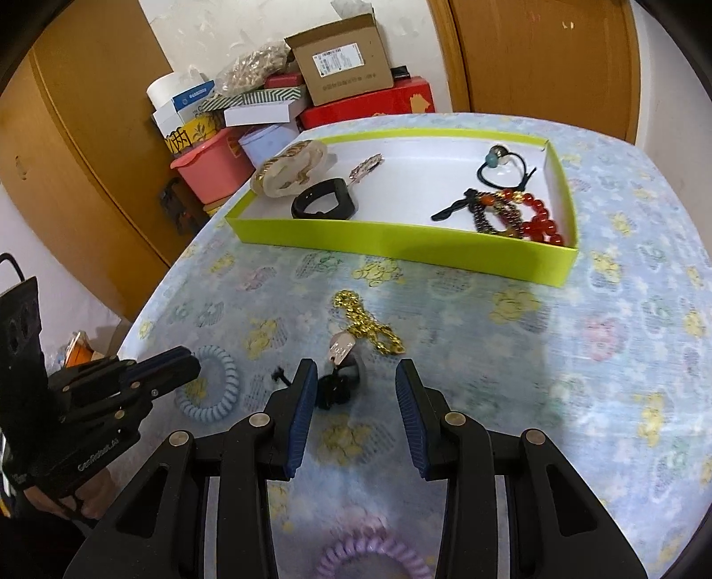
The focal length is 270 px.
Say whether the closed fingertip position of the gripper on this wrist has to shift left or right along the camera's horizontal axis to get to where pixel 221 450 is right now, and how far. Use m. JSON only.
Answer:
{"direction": "left", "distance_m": 0.042}

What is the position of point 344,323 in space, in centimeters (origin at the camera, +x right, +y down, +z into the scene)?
(-0.6, 1.4, 16.2)

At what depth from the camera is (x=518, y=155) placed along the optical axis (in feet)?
0.610

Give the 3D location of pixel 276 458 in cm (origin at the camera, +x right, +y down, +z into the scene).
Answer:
(-2.2, 4.4, 6.5)

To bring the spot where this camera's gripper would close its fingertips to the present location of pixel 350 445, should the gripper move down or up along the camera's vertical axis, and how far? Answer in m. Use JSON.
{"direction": "down", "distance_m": 0.034}

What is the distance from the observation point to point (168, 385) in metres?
0.138

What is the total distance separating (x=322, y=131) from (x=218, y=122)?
1.798 feet

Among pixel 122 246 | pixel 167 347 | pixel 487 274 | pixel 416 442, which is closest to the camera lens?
pixel 416 442

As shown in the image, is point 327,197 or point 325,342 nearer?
point 325,342

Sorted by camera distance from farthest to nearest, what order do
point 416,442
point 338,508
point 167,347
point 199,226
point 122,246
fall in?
point 199,226 > point 122,246 > point 167,347 > point 338,508 > point 416,442

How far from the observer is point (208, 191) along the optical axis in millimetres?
771

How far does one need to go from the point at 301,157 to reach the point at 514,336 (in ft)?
0.809

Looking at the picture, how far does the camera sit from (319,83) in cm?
59.9

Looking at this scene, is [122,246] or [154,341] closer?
[154,341]

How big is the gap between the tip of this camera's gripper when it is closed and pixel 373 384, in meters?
0.012

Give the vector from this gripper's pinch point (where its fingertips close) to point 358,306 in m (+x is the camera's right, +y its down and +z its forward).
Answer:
(0.001, -0.032, 0.035)

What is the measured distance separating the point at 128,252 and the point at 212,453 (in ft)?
2.694

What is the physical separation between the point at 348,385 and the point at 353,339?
0.024 metres

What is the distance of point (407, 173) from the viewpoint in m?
0.238

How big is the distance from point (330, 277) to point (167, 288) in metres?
0.208

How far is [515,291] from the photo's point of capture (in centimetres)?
14.0

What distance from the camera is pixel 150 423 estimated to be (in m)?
0.156

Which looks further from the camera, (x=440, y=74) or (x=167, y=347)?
(x=440, y=74)

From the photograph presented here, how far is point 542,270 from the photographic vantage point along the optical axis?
0.415 ft

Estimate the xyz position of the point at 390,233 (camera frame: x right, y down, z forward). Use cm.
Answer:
(2.1, -3.9, 16.0)

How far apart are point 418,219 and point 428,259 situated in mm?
46

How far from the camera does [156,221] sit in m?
0.667
